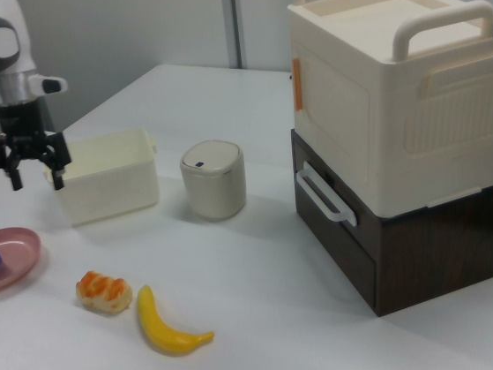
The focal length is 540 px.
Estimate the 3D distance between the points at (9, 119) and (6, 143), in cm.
6.9
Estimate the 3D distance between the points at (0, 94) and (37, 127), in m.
0.084
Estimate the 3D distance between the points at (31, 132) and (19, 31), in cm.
17.4
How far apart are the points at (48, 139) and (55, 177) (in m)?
0.071
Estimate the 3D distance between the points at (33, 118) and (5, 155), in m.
0.122
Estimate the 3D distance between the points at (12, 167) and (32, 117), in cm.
12.5
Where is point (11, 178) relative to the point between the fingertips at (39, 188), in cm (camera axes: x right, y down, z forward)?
-5.0, -1.8, -0.3
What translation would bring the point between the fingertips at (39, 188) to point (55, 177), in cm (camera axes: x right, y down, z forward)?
4.0, -2.1, -3.3
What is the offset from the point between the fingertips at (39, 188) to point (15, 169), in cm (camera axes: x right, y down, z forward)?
-4.6, -3.5, 0.4
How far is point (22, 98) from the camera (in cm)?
91.8
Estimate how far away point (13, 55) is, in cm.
85.9
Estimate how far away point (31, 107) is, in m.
0.938
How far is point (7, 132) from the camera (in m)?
0.938
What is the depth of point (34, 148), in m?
0.962
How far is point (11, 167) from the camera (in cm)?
99.9
